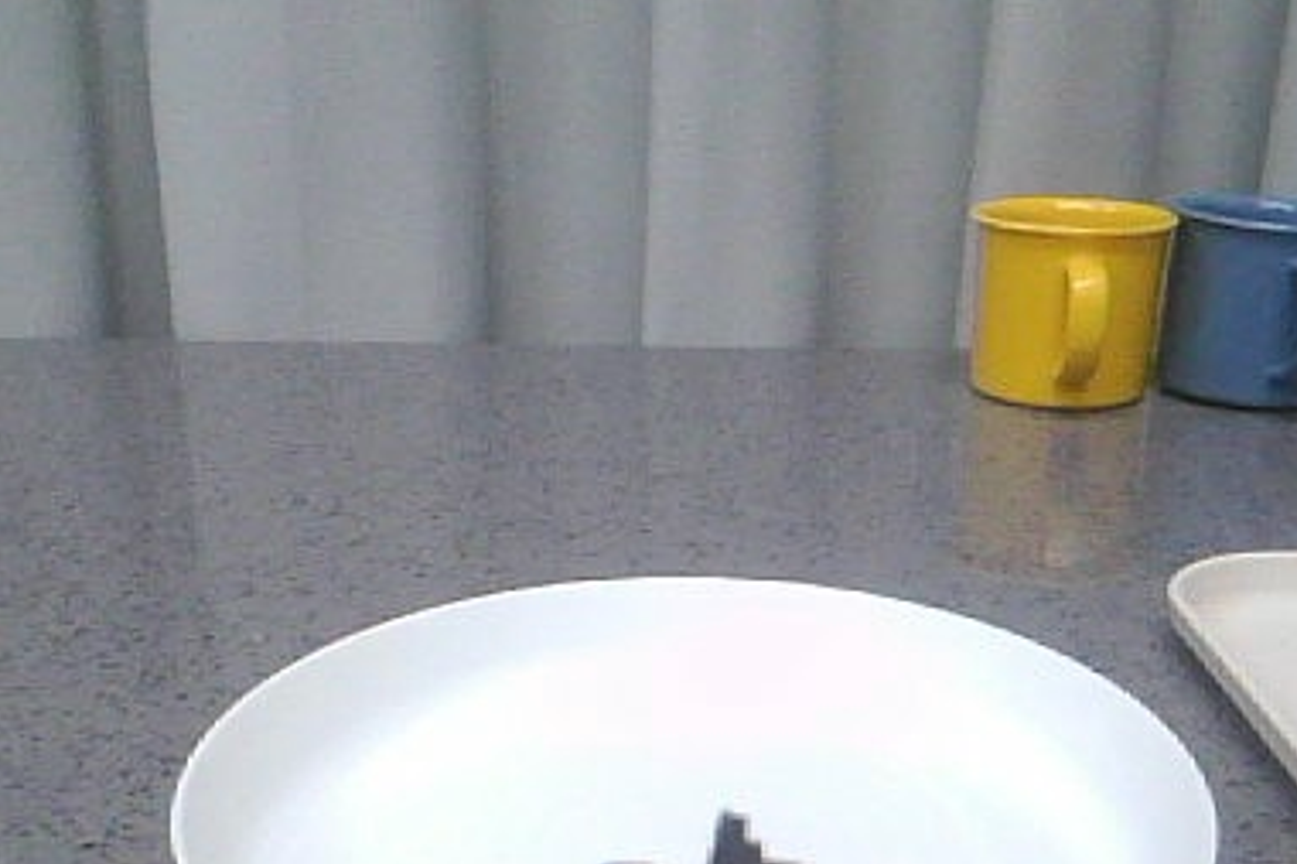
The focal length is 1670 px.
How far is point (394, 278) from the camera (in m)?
0.691
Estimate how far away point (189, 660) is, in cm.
39.8
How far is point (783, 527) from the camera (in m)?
0.496
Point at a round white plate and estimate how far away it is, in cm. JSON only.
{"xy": [401, 817], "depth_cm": 32.4}
